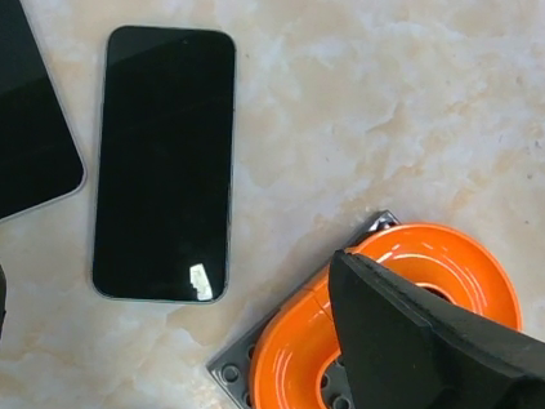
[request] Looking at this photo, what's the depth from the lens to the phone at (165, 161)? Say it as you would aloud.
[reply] two hundred ninety-two millimetres
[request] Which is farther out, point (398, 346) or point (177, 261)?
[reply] point (177, 261)
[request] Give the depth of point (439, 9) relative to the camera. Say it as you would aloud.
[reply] three hundred forty-four millimetres
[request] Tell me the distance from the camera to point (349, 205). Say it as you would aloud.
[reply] three hundred seventeen millimetres
